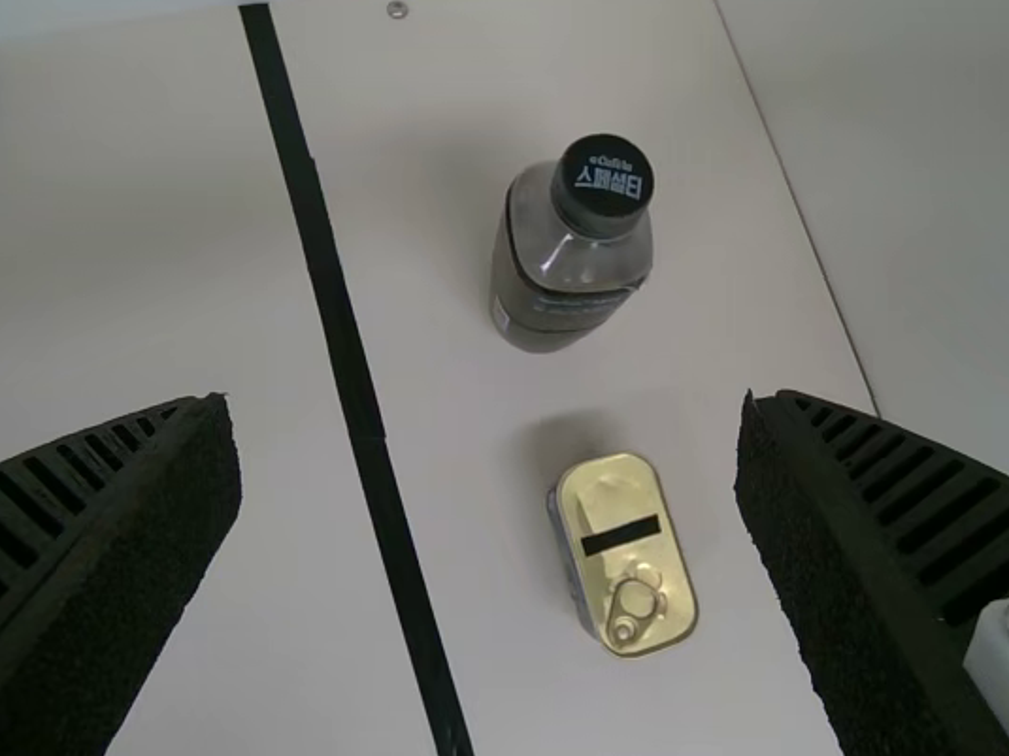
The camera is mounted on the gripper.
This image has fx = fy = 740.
A gripper closing on the SPAM tin seen at (625, 566) needs an opening of about 0.058 m.
Between the SPAM tin seen at (625, 566) and the bottle seen at (568, 262), the one that comes first in depth is the bottle.
Along its longest axis, the SPAM tin seen at (625, 566) measures 0.099 m.
